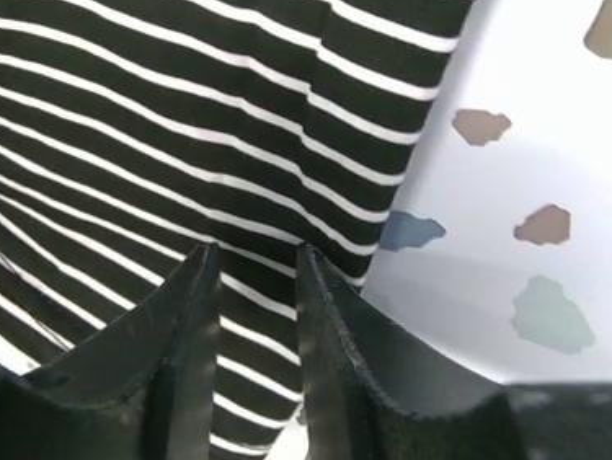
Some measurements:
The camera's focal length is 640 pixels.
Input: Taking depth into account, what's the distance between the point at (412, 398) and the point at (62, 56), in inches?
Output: Approximately 4.4 inches.
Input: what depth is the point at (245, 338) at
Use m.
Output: I'd say 0.167 meters.
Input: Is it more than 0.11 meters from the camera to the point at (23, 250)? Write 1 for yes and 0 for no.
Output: 1
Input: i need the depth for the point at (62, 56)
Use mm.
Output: Its depth is about 139 millimeters.
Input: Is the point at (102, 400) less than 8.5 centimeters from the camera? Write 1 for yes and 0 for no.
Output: 1
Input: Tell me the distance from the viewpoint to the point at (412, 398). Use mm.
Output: That's 66 millimeters.
